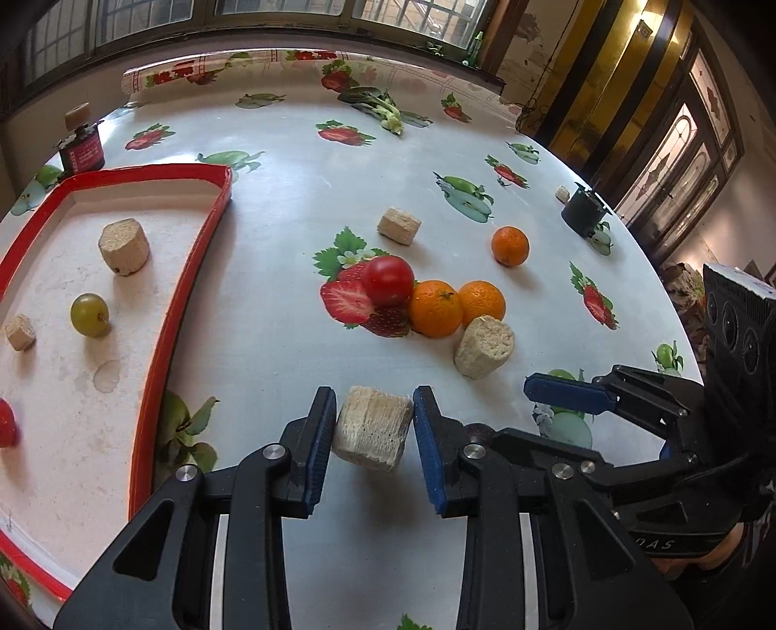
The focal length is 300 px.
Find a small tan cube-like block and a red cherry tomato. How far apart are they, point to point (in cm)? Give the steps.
Small tan cube-like block: at (397, 224), depth ≈ 21.0 cm
Red cherry tomato: at (389, 278), depth ≈ 17.3 cm
Offset across the image ≈ 4.7 cm
Depth offset = 21.0 - 17.3 = 3.7 cm
Total distance = √(offset across the image² + depth offset²) = √(4.7² + 3.7²) = 6.0 cm
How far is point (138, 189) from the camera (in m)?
0.184
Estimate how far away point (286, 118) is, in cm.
33.2
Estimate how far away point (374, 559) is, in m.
0.107
